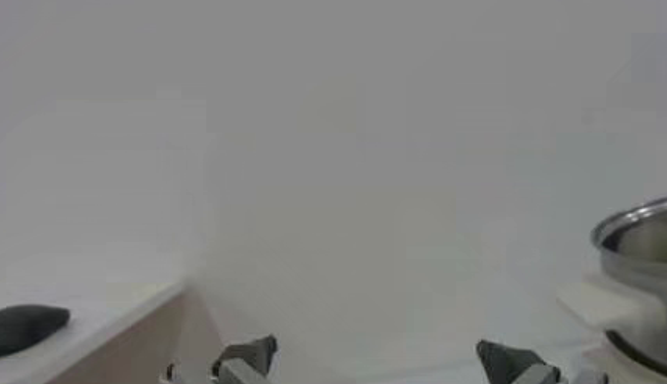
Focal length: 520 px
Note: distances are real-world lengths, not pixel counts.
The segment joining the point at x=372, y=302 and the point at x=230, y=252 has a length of 21 cm.
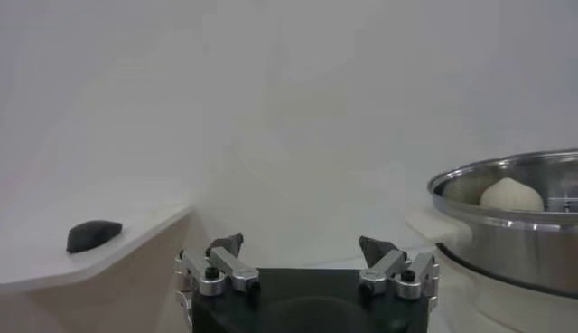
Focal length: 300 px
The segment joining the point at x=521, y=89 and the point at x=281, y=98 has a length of 52 cm.
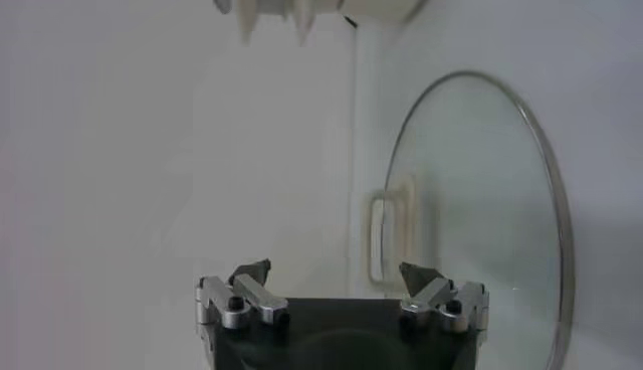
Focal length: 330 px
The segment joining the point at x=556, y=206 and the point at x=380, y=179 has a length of 30 cm.
